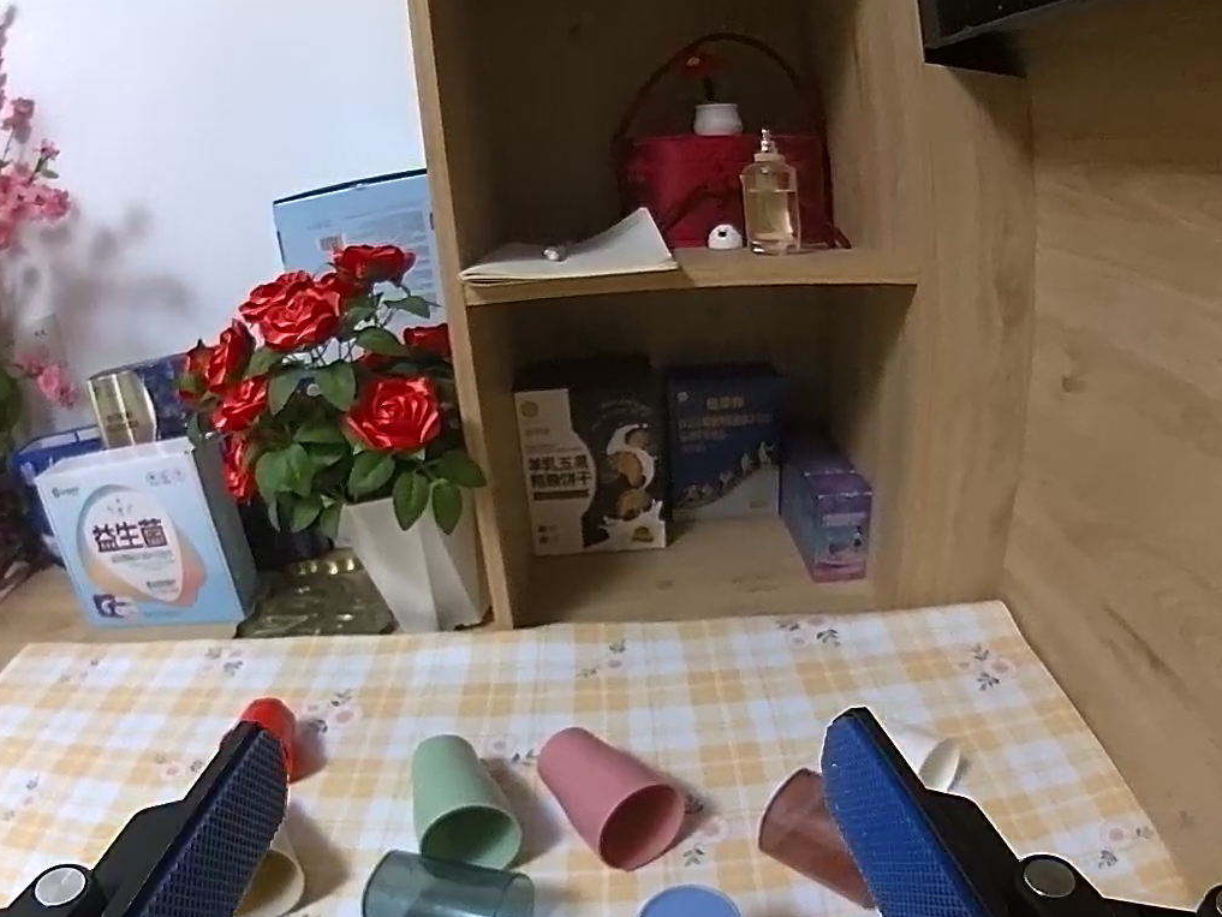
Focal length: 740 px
Suppose a gust pushed the pink cup at (612,798) rightward in the camera's view. Would that bring it nearer to the white cup at (930,752) side to side?
a) no
b) yes
-> b)
For someone standing across from the camera and looking straight back at it, is the pink cup at (612,798) to the right or left of the white cup at (930,752)?
a) left
b) right
-> b)
